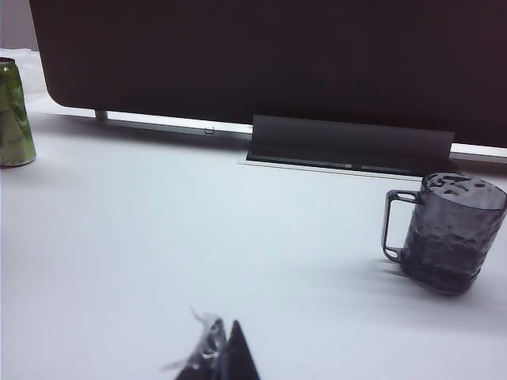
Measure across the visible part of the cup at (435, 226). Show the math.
True size ≈ 12.1 cm
Endpoints: (412, 278), (459, 174)
Size in the image = √((459 - 412)² + (278 - 174)²) = 114 px
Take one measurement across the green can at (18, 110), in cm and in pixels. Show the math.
True size ≈ 13.2 cm
Endpoints: (18, 71), (18, 165)
Size in the image = 165 - 71 = 94 px
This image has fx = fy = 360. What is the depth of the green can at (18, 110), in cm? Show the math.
Depth = focal length · true size / size in the image = 360 · 13.2 / 94 = 50.6 cm
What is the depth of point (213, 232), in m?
0.423
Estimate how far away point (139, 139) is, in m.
0.670
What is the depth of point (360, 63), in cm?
62.9
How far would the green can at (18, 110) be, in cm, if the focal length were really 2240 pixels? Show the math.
Depth = focal length · true size / size in the image = 2240 · 13.2 / 94 = 314.6 cm
